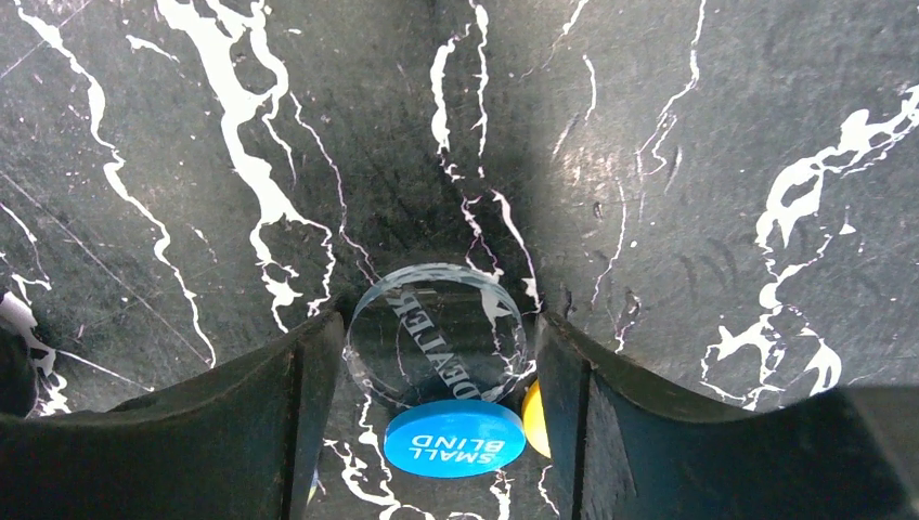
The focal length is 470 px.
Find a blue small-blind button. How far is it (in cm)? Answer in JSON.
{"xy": [454, 439], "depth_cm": 16.0}
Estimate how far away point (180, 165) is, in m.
0.126
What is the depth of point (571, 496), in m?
0.111
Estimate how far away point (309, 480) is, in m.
0.126
